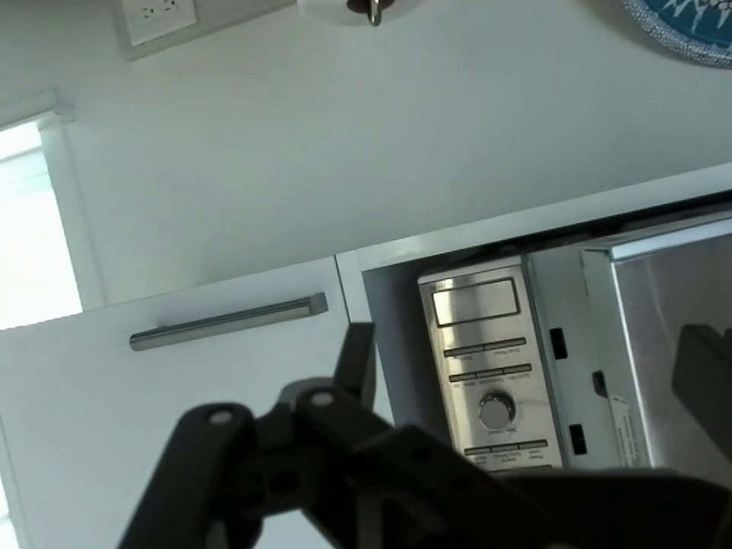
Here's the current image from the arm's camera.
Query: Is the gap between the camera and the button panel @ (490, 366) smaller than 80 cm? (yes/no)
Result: Yes.
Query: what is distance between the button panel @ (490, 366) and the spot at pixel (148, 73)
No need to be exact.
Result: Around 79 cm.
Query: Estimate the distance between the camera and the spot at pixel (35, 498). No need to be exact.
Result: Around 59 cm.
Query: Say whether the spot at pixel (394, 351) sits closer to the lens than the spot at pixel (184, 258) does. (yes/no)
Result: Yes.
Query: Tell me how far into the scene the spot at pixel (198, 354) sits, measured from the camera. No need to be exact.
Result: Around 51 cm.
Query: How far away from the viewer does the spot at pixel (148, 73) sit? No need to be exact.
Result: Around 95 cm.
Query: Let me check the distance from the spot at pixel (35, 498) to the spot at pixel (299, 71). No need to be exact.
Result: Around 64 cm.
